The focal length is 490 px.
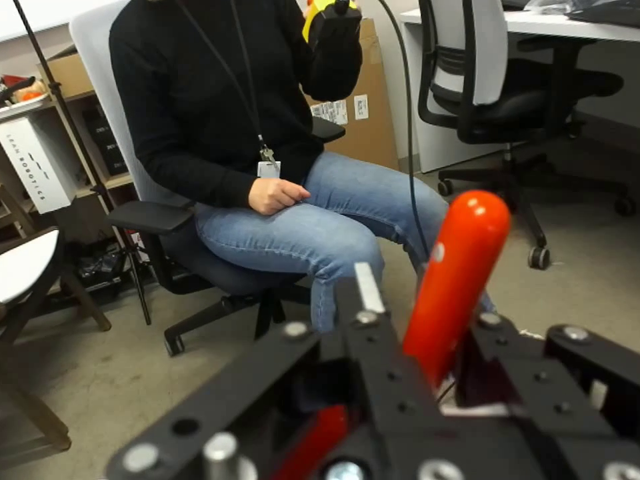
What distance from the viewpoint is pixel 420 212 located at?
1.02 m

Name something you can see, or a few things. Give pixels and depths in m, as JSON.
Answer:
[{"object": "person", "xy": [225, 113], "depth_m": 0.973}]

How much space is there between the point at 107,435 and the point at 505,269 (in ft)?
4.44

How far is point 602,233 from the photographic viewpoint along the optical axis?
5.579 feet

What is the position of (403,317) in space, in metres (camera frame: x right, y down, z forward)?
(0.261, 0.243, 1.551)

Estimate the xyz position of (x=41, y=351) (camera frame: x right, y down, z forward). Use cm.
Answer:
(-112.9, 44.9, 194.3)

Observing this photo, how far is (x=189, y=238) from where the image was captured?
106.5 cm

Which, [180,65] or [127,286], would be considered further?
[127,286]

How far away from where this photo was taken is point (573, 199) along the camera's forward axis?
1938mm

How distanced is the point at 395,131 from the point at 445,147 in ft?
0.85

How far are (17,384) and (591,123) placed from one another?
2482 millimetres

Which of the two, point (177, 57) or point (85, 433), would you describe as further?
point (85, 433)

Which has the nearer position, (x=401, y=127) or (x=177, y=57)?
(x=177, y=57)

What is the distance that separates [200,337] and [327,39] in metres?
1.22

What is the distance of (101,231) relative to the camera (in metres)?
2.23

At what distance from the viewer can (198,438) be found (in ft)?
0.28

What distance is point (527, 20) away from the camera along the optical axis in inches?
49.88

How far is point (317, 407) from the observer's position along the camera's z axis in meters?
0.12
